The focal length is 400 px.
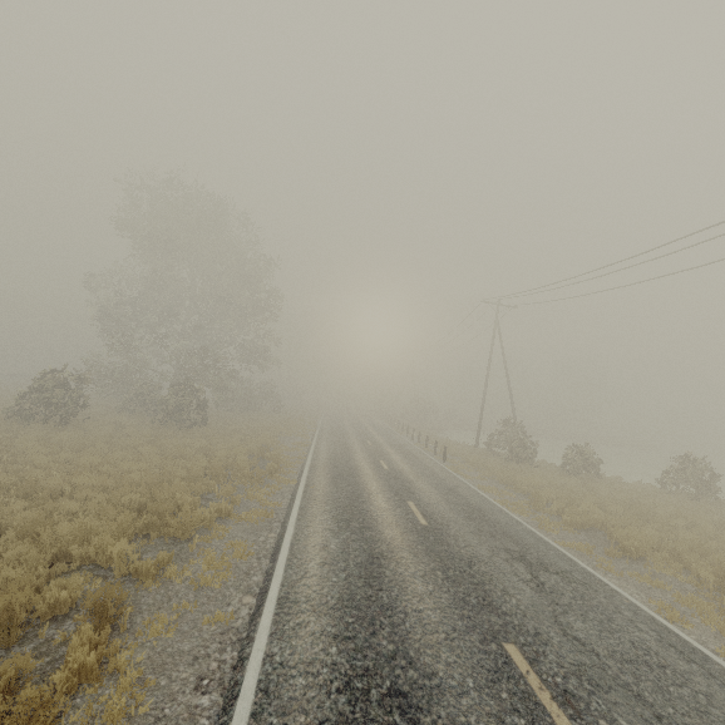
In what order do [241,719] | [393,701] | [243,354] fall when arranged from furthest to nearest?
[243,354], [393,701], [241,719]

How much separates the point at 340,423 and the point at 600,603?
1264 inches

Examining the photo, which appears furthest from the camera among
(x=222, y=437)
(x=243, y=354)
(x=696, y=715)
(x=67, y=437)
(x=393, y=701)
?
(x=243, y=354)

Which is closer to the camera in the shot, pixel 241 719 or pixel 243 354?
pixel 241 719

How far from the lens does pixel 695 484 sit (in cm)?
2030

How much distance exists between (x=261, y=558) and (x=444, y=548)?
4.22 meters

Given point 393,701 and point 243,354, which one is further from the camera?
point 243,354

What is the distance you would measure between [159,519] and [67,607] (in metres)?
3.40

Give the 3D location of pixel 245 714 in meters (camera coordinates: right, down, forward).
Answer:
(-1.28, 3.84, 4.35)

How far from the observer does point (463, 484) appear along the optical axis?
57.4 feet

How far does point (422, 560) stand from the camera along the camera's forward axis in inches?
342

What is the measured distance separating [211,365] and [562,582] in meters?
30.0

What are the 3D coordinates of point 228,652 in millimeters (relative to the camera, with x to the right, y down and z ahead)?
(-1827, 3990, 5473)

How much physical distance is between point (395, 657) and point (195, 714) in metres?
2.51

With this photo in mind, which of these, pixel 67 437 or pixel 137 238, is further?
pixel 137 238

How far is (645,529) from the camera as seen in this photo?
13.2m

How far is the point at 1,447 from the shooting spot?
47.3ft

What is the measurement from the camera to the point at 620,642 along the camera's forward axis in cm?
641
